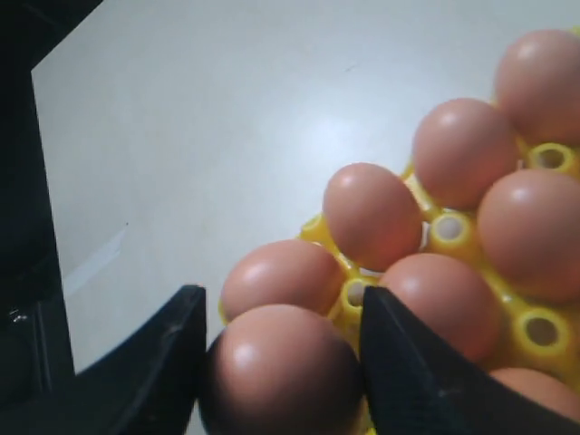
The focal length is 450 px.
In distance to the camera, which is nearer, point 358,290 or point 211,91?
point 358,290

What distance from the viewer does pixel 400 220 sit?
0.610ft

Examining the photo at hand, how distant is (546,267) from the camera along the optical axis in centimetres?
15.2

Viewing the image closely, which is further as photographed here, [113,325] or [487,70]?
[113,325]

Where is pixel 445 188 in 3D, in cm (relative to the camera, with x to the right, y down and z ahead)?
(6.5, -0.4, 18.7)

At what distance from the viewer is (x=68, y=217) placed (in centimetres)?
41.8

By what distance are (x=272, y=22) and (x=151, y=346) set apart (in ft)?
1.161

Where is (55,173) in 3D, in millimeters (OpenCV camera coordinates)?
(-241, -26, 465)

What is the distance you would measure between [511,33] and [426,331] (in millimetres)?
236

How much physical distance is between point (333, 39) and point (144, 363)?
0.308 meters

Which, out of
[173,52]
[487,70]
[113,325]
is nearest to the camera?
[487,70]

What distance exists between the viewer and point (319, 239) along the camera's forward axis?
0.217 metres

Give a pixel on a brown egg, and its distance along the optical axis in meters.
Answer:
[282,385], 0.094 meters

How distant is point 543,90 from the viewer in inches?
6.77

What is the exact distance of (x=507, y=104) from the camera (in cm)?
18.0

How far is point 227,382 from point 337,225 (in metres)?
0.104

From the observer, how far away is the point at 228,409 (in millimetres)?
95

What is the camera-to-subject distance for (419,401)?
0.078 m
